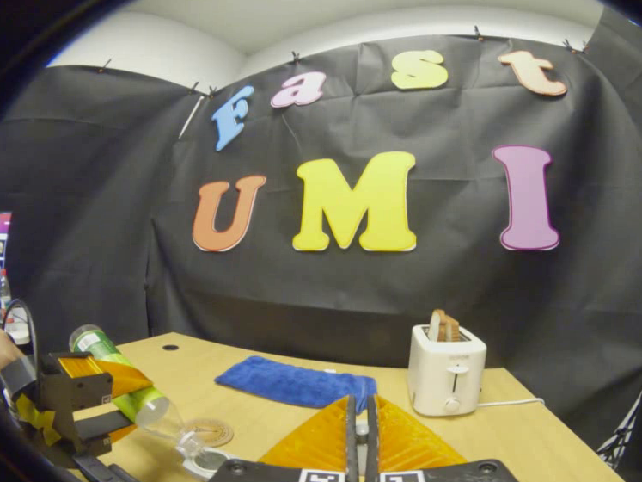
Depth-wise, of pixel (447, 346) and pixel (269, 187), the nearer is pixel (447, 346).
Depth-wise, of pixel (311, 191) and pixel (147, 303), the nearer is pixel (311, 191).
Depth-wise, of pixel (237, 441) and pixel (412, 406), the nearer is pixel (237, 441).
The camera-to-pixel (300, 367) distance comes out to 63 centimetres.
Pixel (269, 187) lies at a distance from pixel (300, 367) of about 62 centimetres.
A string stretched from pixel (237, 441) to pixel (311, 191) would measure 72 centimetres.
